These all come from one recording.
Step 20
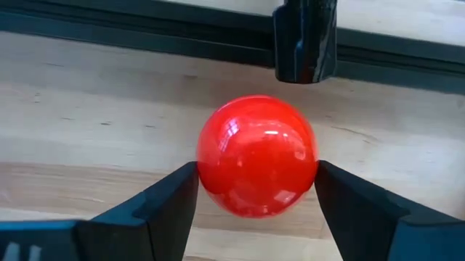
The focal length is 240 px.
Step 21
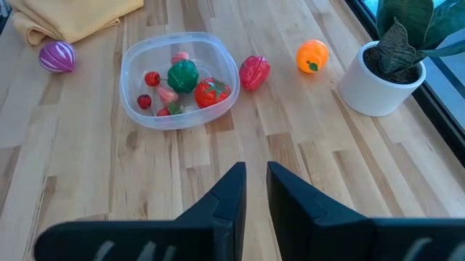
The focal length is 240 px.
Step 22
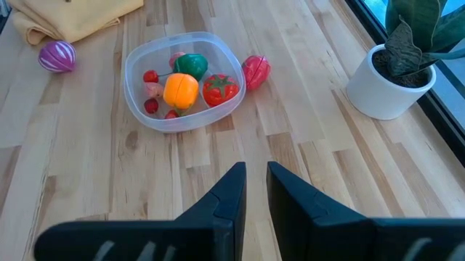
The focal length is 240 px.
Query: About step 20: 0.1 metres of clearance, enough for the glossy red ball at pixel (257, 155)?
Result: yes
